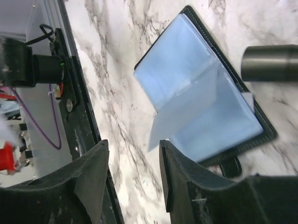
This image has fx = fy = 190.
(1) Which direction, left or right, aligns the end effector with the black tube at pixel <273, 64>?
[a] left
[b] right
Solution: b
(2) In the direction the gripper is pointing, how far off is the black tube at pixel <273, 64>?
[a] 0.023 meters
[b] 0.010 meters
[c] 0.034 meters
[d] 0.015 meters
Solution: c
